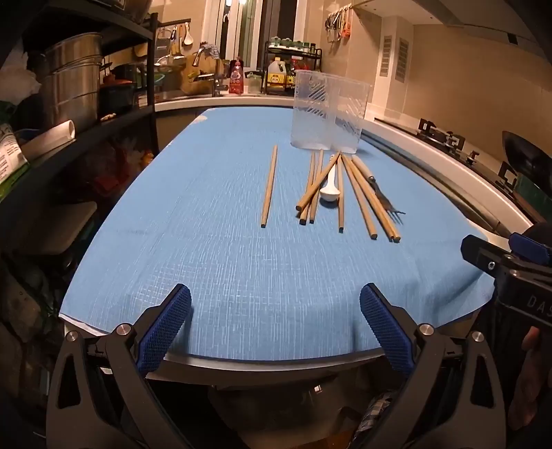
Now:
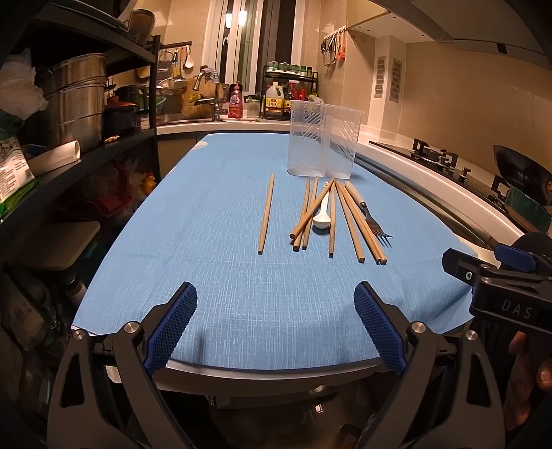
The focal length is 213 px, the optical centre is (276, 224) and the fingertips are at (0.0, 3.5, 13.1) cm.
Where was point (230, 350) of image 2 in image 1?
[229, 338]
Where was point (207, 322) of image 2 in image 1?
[203, 306]
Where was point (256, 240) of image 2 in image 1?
[258, 212]
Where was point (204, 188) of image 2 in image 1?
[202, 160]
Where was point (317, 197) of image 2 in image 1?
[323, 170]
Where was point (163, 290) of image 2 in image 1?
[153, 269]
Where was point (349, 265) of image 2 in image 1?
[361, 241]
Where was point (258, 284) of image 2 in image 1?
[261, 261]
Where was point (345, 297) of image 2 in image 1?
[358, 277]
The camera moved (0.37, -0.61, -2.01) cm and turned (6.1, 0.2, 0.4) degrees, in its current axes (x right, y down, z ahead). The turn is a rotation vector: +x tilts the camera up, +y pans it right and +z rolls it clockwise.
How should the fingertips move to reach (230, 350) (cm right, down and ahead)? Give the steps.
Same point in image 1: (229, 338)
Lens distortion: too large to triangulate
Estimated depth ~ 12.1 cm
Right of the camera ~ -3.0 cm
Down from the camera ~ 8.3 cm
From the fingertips = (right, down, depth) - fingertips = (-3.0, 8.3, 12.1) - (0.0, 3.5, 13.1) = (-3.0, 4.8, -1.0) cm
Would closing now pinch that exact spot? no
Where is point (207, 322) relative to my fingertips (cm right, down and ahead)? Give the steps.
Same point in image 1: (203, 306)
Lens distortion: too large to triangulate
Estimated depth ~ 13.3 cm
Right of the camera ~ -4.9 cm
Down from the camera ~ 6.9 cm
From the fingertips = (right, down, depth) - fingertips = (-4.9, 6.9, 13.3) - (0.0, 3.5, 13.1) = (-4.9, 3.4, 0.2) cm
Would closing now pinch that exact spot? no
